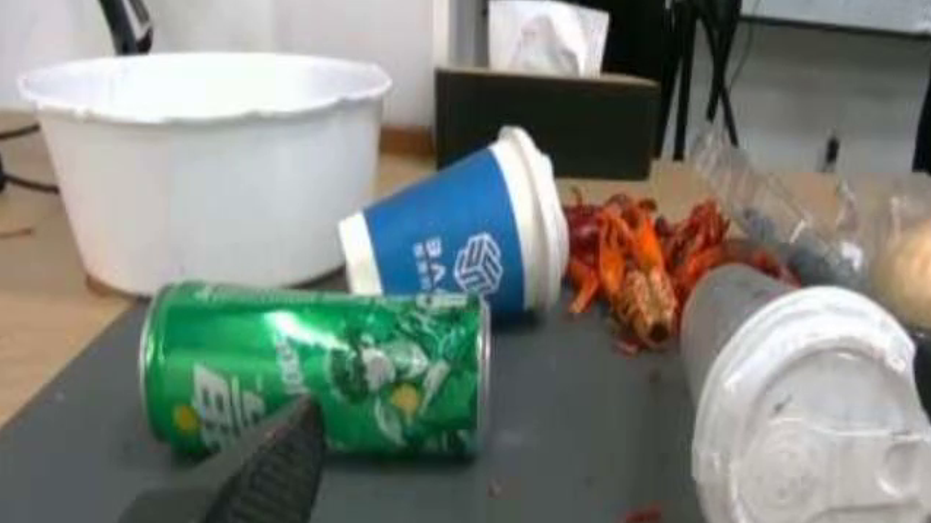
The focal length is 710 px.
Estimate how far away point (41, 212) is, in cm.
54.4
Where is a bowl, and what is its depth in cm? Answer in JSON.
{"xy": [203, 165], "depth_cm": 39.1}
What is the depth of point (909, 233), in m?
0.478
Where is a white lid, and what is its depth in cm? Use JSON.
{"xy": [820, 472], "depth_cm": 24.2}
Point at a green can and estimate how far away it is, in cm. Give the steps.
Location: (393, 370)
Edge pixels: (139, 366), (487, 379)
Size in pixels = sqrt((487 - 139)^2 + (379 - 366)^2) = 348 px
Physical size ≈ 14.2 cm
Depth = focal length * physical size / size in pixels = 710 * 14.2 / 348 = 29.0 cm
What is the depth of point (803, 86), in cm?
279.8
